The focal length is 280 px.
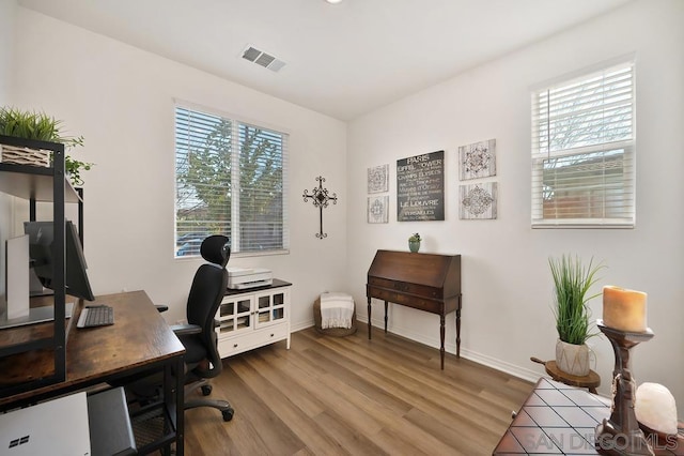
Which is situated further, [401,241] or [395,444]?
[401,241]

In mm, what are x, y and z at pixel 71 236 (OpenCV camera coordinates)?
(-1207, 36, 1252)

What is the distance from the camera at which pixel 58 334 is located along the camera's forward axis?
3.02ft

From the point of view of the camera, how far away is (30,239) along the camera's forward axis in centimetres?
128

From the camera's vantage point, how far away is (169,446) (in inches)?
52.7

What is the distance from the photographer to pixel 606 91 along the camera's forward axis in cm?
205

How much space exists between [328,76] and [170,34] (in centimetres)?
139

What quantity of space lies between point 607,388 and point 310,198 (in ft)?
10.7

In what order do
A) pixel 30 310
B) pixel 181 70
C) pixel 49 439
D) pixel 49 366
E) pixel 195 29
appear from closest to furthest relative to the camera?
pixel 49 439 → pixel 49 366 → pixel 30 310 → pixel 195 29 → pixel 181 70

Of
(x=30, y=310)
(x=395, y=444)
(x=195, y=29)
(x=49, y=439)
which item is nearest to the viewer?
(x=49, y=439)

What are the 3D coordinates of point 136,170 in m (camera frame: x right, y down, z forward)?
(-1.78, -0.50, 2.43)

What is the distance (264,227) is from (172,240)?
3.19 feet

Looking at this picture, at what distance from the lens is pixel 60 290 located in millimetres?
923

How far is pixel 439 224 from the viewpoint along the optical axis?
3014 millimetres

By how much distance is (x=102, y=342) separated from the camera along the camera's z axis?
126 centimetres

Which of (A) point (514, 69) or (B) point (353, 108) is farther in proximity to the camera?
(B) point (353, 108)

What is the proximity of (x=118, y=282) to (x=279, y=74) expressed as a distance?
239 centimetres

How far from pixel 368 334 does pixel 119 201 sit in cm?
284

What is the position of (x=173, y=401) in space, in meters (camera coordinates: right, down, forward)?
(-0.90, 0.93, 1.51)

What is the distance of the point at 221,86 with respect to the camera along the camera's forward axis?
2924mm

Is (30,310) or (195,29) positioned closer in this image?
(30,310)

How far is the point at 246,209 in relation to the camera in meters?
3.16

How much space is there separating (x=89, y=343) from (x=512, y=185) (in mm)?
3042
